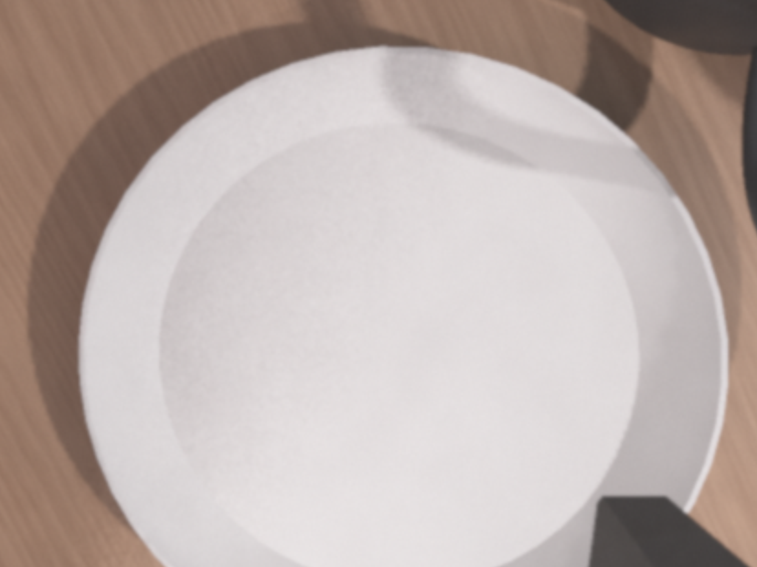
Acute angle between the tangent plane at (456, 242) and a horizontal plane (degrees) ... 0
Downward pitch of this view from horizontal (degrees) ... 80
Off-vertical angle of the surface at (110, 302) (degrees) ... 46
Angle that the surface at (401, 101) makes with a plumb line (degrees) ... 52
